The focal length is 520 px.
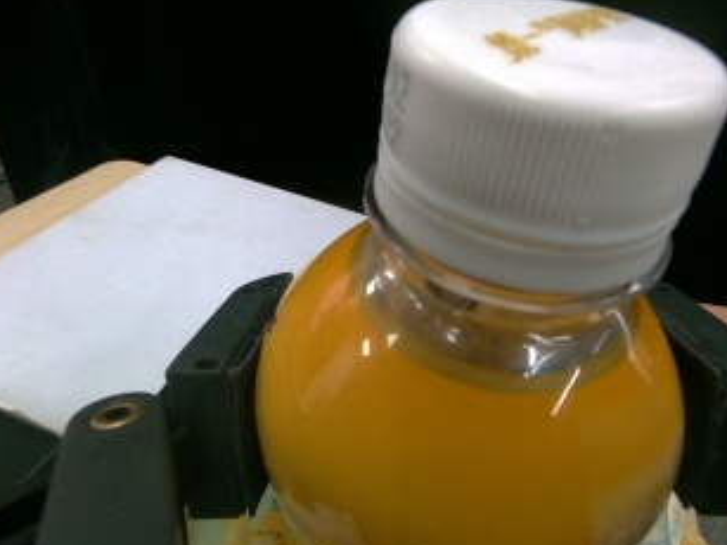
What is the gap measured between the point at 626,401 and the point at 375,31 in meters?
1.177

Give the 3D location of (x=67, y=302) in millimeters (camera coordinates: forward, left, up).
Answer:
(377, 208, -21)

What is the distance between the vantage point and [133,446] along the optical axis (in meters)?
0.062

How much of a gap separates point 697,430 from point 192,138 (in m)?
1.524

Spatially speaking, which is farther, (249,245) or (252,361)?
(249,245)

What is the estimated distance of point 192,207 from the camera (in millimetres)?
490

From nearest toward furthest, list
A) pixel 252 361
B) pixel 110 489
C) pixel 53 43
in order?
pixel 110 489
pixel 252 361
pixel 53 43

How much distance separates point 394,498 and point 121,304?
366mm

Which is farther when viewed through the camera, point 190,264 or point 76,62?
point 76,62

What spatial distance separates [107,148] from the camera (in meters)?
1.419

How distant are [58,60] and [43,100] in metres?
0.105

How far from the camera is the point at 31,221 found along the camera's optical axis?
473 millimetres

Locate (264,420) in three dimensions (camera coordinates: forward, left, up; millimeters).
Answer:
(74, 14, -21)

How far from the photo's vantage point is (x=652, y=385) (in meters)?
0.064

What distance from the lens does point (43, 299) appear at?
14.85 inches

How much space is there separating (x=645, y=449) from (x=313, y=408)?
4.2 cm

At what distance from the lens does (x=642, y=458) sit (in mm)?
61

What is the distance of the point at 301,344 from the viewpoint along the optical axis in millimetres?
71

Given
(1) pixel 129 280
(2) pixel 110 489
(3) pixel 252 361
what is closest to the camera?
(2) pixel 110 489

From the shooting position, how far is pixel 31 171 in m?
1.321

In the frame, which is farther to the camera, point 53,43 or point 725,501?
point 53,43

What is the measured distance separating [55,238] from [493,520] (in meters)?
0.460

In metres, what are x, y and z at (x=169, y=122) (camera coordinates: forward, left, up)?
(1.447, 0.528, 0.412)
